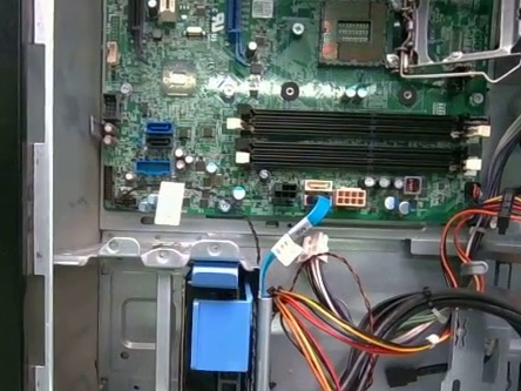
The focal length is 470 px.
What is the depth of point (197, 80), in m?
0.296
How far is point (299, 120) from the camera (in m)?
0.292
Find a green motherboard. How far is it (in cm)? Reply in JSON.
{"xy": [251, 90], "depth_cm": 29.5}
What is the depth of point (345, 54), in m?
0.292
